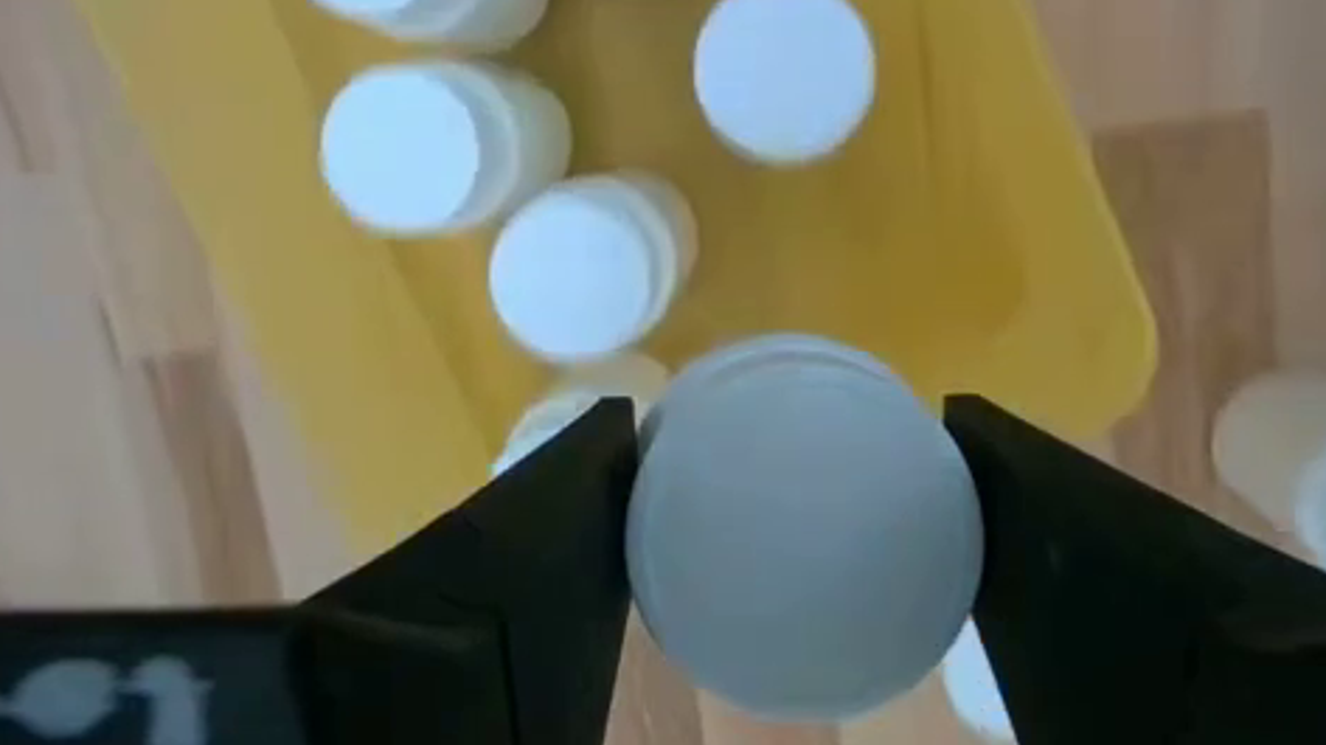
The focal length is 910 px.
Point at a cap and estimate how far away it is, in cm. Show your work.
Pixel: (802, 504)
Endpoints: (776, 719), (836, 344)
Apparent size = sqrt((836 - 776)^2 + (719 - 344)^2) = 380 px
True size: about 3.8 cm
Depth = focal length * true size / apparent size = 910 * 3.8 / 380 = 9.1 cm
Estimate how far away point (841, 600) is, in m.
0.09
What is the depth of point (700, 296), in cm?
26.6
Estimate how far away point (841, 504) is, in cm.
8.8
